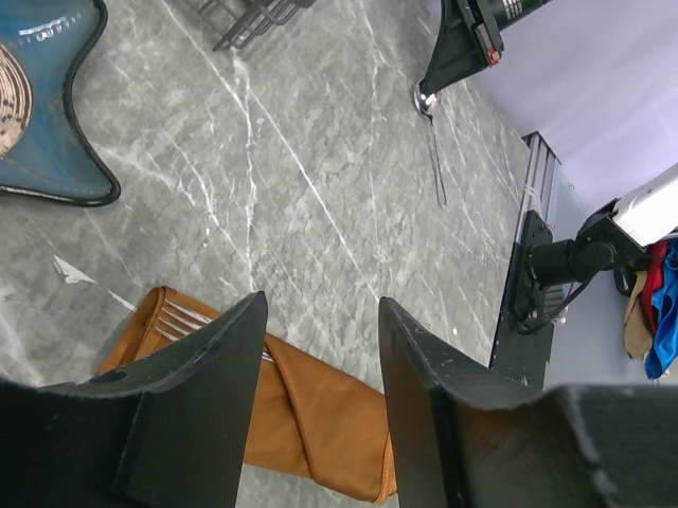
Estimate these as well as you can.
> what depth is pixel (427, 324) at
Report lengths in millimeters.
456 millimeters
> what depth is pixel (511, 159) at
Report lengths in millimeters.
677 millimeters
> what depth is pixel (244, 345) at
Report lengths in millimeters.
115 millimeters
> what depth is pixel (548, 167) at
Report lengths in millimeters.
756 millimeters
